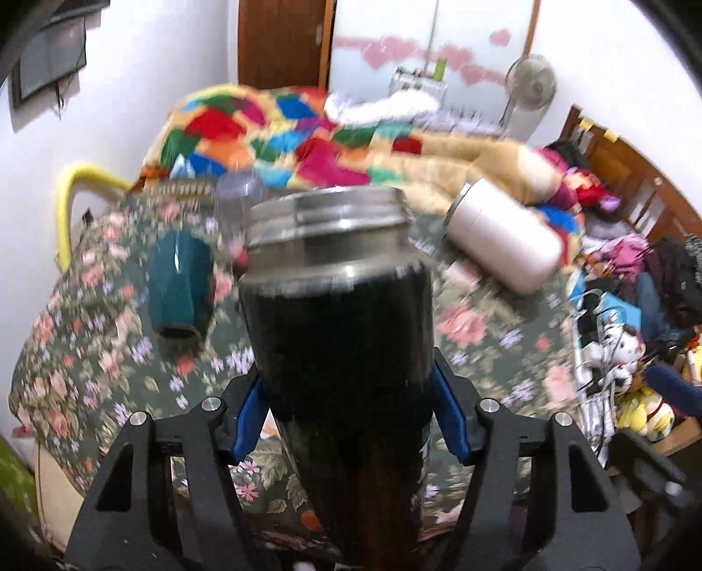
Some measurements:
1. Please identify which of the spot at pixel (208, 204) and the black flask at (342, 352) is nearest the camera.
Going with the black flask at (342, 352).
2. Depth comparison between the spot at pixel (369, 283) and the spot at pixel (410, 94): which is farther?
The spot at pixel (410, 94), I'd say.
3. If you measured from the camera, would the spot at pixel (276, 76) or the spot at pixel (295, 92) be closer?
The spot at pixel (295, 92), it seems.
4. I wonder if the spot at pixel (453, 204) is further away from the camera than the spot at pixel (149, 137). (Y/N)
N.
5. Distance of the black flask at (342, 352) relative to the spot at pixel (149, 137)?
1866 mm
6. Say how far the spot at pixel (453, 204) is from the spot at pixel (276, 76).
Straight line: 2664 mm.
